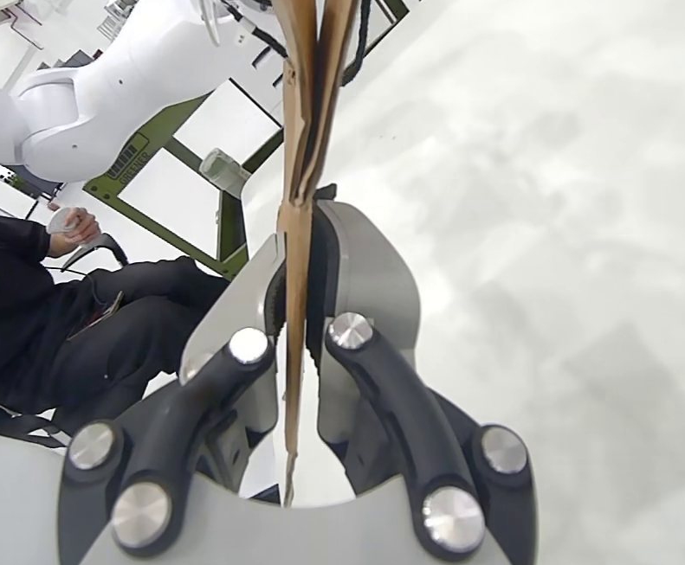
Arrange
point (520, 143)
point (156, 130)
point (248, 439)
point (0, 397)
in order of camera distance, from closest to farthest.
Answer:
point (248, 439) → point (520, 143) → point (156, 130) → point (0, 397)

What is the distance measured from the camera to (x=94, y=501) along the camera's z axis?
0.06 meters

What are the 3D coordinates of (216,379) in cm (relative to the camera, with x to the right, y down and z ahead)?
(-2.5, 1.9, 8.0)

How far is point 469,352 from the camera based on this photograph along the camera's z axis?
1.025ft

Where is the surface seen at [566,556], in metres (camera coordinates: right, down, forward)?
(0.113, 0.140, 0.229)

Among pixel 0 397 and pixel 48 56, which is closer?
pixel 0 397

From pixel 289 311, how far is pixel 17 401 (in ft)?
3.66

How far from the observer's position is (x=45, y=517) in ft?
1.07

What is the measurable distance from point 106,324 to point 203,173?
382 millimetres

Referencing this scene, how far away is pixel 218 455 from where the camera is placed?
3.08 inches

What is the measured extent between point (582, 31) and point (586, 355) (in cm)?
29.7

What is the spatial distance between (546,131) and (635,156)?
0.256ft

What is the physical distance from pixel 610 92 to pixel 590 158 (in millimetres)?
63

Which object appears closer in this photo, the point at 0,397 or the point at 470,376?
the point at 470,376

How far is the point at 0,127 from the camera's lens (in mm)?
379

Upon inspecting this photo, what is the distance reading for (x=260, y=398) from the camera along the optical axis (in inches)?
3.40

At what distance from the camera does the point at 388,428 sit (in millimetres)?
75

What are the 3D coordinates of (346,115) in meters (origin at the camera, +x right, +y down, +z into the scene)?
(0.001, -0.239, 0.589)

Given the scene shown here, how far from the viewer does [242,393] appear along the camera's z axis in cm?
8.1

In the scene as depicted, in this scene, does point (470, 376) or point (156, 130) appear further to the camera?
point (156, 130)

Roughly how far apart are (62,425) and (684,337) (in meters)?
1.16

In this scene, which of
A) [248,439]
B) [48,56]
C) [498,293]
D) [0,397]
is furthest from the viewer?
[48,56]

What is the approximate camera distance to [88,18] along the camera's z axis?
4.80 metres
